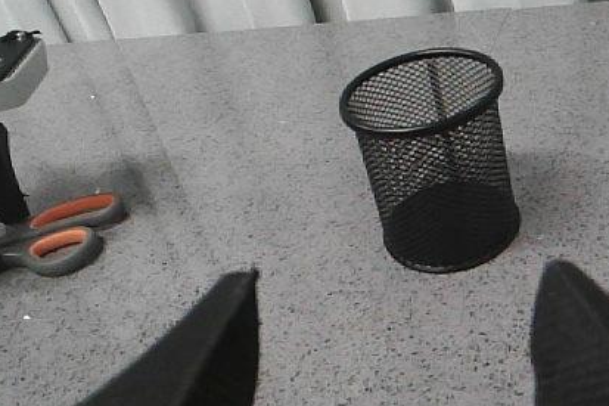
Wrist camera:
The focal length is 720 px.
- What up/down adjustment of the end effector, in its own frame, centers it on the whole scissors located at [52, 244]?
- Down by 17.9 cm.
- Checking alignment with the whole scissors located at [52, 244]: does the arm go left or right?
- Left.
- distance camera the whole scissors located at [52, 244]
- Roughly 49.1 cm.
